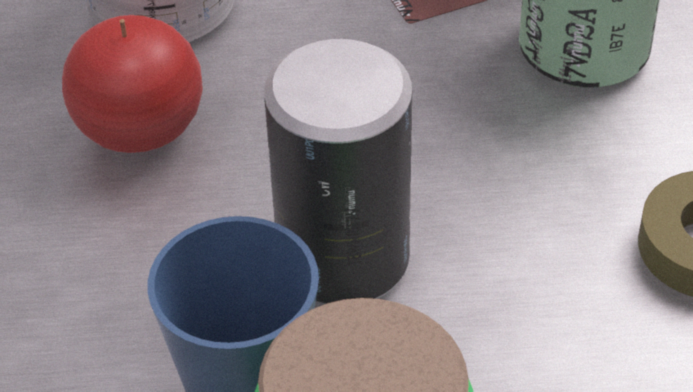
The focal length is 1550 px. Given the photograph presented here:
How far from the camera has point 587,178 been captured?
814 mm

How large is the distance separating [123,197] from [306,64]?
0.16 meters

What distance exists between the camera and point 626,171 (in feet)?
2.68

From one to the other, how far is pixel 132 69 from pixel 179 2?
3.48 inches

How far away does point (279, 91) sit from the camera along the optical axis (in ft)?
2.25

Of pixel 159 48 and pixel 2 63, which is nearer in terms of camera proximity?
pixel 159 48

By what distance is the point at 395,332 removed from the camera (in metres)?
0.62

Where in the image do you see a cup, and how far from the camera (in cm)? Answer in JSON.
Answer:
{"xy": [229, 298], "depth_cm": 71.3}

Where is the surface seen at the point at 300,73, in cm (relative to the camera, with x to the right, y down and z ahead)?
(-2.1, -5.5, 69.4)

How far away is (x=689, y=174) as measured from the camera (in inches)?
31.04

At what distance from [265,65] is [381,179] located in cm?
20.3

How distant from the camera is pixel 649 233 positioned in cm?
76.2

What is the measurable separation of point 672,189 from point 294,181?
0.20m

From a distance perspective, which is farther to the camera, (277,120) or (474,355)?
(474,355)

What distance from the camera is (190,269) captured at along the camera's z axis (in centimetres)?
69.1

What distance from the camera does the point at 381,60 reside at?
69.9 cm

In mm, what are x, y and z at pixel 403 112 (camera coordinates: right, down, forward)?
(25, -37, 682)

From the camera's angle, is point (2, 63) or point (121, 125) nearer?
point (121, 125)
